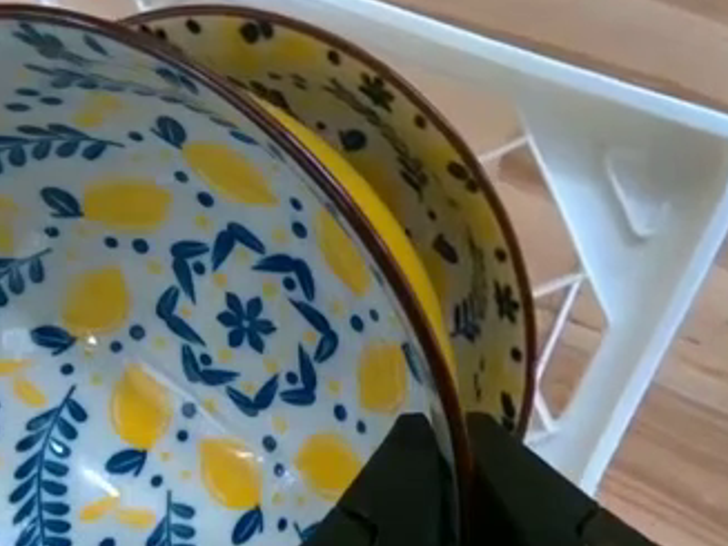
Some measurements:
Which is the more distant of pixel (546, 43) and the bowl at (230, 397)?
pixel (546, 43)
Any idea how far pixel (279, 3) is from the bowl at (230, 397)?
~9.2cm
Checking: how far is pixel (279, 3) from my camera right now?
~17.4cm
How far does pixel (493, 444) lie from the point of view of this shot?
~9.1cm
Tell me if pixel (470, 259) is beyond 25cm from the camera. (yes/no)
no
